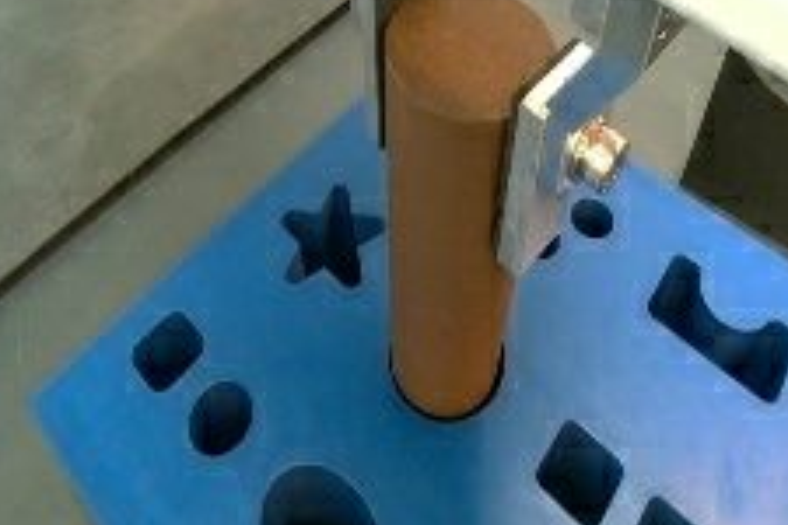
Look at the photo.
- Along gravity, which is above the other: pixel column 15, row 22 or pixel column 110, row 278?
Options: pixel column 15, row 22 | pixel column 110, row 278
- pixel column 15, row 22
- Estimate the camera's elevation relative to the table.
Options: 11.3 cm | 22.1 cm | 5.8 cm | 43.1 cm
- 22.1 cm
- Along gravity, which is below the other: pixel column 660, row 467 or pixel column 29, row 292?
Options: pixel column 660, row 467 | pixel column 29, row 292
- pixel column 29, row 292
